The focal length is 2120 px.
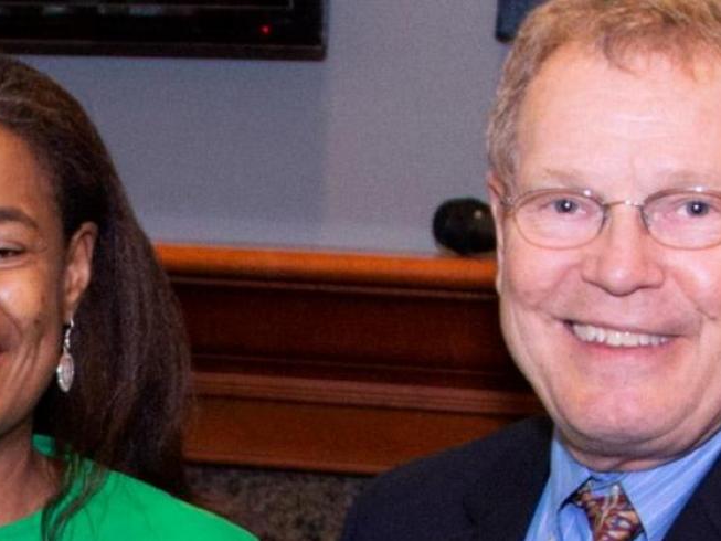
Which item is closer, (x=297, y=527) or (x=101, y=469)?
(x=101, y=469)

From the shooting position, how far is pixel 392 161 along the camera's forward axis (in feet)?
10.1

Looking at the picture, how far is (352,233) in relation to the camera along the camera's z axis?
10.2 feet

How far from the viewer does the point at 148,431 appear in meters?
2.54

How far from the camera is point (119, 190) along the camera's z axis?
2.43 metres

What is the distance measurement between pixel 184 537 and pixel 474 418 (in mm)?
767

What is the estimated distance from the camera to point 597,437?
80.6 inches

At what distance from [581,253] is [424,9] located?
107cm

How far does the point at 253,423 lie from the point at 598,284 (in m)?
1.22

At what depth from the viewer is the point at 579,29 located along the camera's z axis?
6.74 feet

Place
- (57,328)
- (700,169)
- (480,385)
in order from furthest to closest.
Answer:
(480,385) > (57,328) > (700,169)

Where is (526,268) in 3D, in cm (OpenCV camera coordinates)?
(16, 0, 207)

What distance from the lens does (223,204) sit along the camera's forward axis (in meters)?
3.15

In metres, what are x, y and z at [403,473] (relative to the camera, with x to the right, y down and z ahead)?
(0.05, 0.23, 2.44)

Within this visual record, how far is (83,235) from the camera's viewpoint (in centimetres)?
237

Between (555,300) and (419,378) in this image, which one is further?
(419,378)

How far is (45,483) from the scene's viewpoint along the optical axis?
2.39 m

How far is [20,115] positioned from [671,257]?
76 centimetres

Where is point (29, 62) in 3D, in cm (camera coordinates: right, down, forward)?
(-50, -32, 319)

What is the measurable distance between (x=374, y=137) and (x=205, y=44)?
0.28 metres

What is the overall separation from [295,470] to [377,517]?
2.53 ft

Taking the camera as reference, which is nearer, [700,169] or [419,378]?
[700,169]

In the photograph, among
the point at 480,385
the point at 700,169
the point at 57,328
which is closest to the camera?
the point at 700,169
